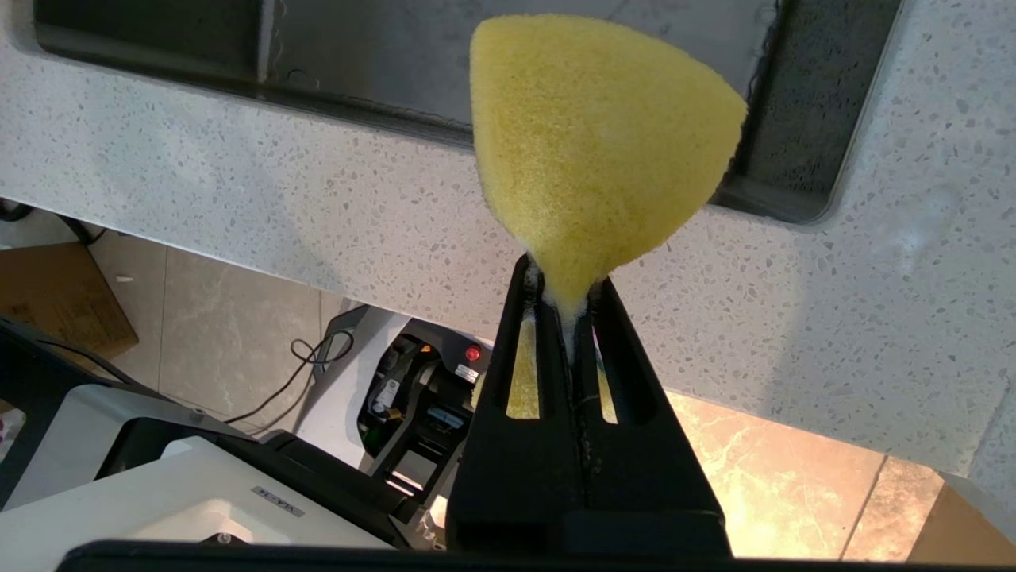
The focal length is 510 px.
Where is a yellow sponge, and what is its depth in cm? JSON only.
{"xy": [608, 117], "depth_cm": 10.7}
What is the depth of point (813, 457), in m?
1.082
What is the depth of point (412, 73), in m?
0.493
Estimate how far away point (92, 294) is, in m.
1.407
